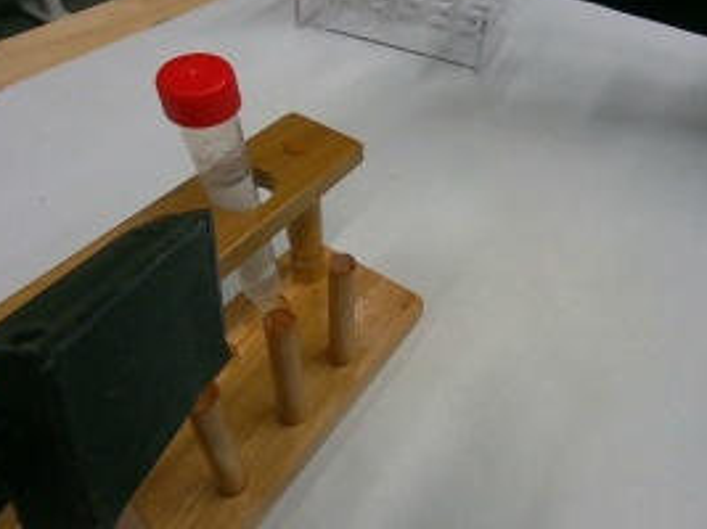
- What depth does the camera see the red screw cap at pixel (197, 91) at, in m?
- Approx. 0.151 metres.
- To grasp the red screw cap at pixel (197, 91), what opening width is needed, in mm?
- Approx. 19 millimetres.
